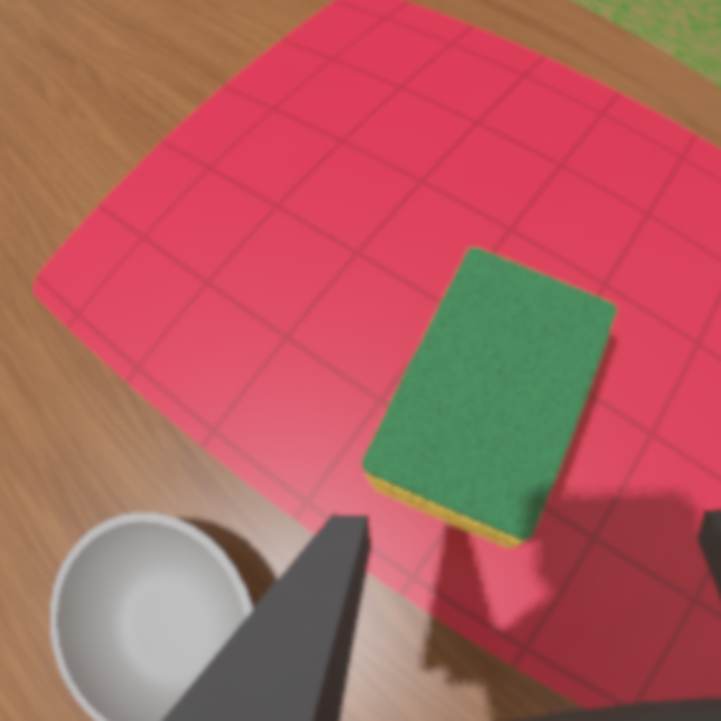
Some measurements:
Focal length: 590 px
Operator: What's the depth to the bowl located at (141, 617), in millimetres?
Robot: 206
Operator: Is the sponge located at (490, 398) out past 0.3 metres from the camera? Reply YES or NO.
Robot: NO
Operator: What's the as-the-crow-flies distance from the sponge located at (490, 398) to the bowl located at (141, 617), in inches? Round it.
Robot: 6
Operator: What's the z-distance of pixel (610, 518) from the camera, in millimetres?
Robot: 202
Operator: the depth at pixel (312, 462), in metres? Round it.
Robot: 0.22
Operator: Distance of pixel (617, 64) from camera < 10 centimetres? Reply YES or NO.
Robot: NO
